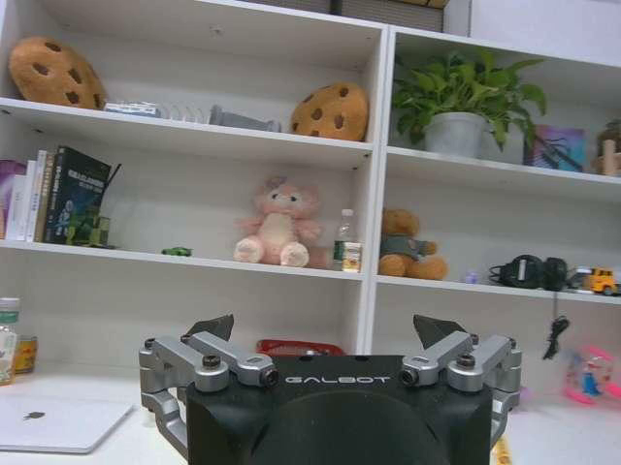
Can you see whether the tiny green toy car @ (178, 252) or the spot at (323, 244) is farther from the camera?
The spot at (323, 244).
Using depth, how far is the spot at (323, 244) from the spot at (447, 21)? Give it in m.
Approximately 0.91 m.
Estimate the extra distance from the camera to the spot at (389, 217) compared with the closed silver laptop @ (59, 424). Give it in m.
Approximately 0.46 m.
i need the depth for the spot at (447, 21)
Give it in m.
Approximately 1.34 m.
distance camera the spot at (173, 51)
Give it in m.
Approximately 1.21 m.
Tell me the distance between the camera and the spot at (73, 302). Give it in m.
Approximately 1.14 m.
